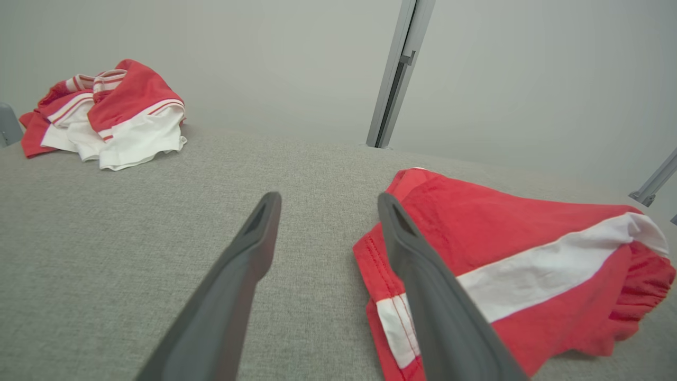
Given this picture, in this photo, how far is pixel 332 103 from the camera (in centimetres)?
68.9

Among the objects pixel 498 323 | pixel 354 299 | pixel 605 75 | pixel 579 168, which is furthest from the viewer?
pixel 579 168

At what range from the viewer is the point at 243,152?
0.351 meters

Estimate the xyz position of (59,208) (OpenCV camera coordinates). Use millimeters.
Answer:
(-246, 24, 217)

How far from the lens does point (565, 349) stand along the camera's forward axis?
0.555ft

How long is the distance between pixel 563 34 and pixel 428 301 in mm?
879

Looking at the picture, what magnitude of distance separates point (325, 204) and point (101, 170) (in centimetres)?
24.5

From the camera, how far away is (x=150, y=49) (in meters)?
0.588

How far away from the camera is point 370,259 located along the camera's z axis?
0.191m

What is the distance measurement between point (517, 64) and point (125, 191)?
2.795ft

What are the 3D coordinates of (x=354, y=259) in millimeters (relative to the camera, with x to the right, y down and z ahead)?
(13, 66, 221)

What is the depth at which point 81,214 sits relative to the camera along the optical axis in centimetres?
21.6

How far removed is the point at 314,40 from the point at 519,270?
24.20 inches

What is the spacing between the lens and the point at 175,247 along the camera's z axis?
0.203 metres

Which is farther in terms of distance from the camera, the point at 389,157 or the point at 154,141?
the point at 389,157

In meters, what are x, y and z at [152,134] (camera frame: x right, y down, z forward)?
(-0.230, -0.058, 0.315)

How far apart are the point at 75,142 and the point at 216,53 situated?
41.4cm

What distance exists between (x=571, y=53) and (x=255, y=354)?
936mm

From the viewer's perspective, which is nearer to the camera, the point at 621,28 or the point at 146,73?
the point at 146,73

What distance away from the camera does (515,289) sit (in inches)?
6.38

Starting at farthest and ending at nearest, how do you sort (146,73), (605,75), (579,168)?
(579,168)
(605,75)
(146,73)

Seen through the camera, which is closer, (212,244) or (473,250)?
(473,250)

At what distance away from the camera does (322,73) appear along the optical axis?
64.6 centimetres
